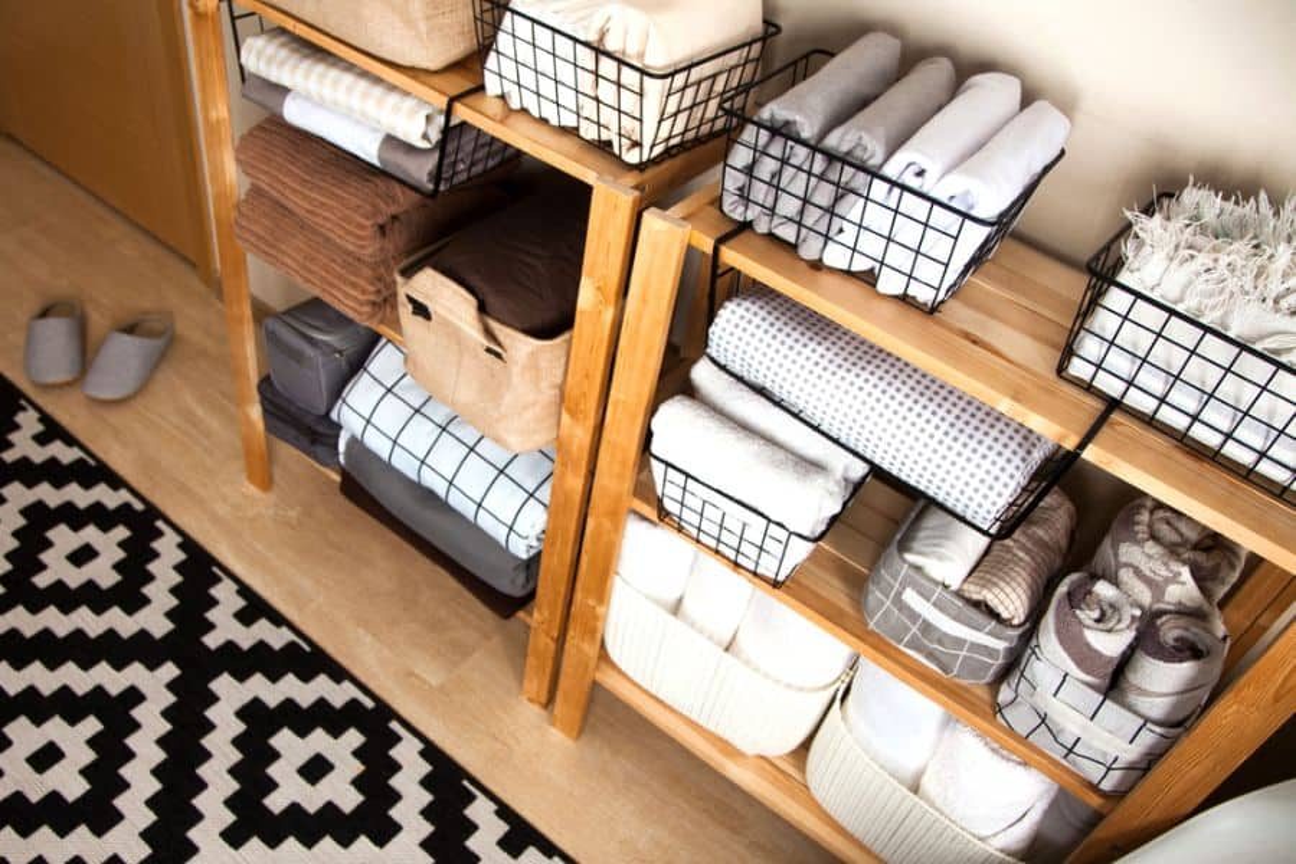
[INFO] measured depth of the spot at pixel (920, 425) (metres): 1.7
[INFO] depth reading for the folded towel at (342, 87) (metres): 1.9
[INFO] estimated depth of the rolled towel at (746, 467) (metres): 1.8
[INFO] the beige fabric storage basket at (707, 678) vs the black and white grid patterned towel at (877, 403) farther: beige fabric storage basket
